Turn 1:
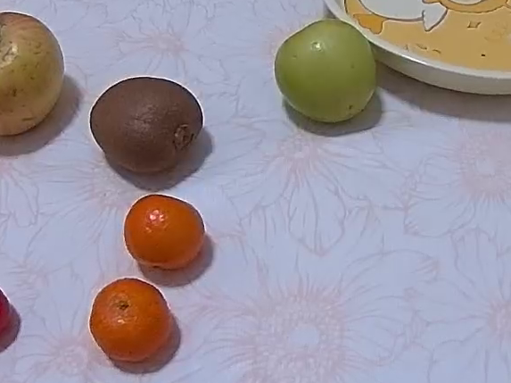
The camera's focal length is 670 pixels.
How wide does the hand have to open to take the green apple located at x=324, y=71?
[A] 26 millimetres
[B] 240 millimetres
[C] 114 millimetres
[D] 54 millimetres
D
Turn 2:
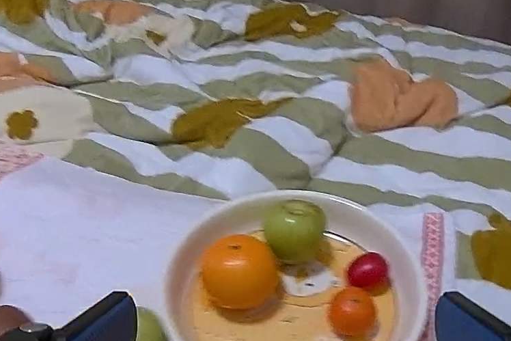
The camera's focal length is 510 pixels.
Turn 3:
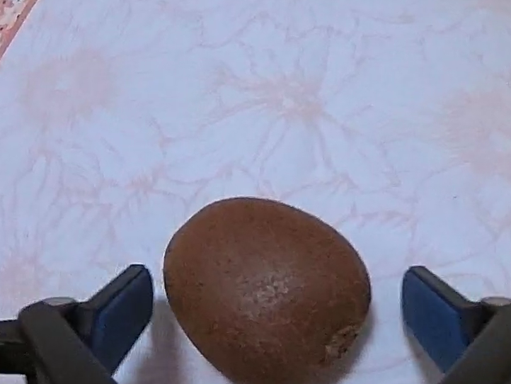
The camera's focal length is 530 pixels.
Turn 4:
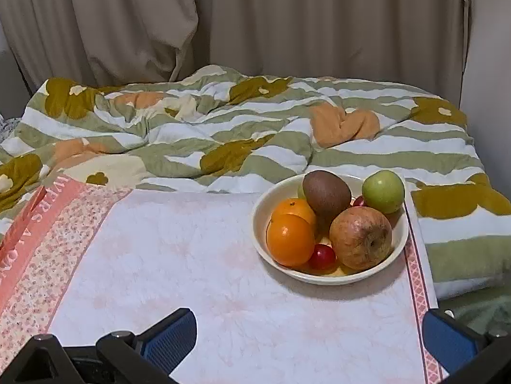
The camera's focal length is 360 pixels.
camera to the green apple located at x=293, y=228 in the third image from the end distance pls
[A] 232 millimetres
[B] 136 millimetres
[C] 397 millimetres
C
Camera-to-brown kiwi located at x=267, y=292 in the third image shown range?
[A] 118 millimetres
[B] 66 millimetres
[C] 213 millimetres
A
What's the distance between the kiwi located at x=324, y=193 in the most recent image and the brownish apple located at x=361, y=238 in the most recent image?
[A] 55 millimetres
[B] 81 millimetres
B
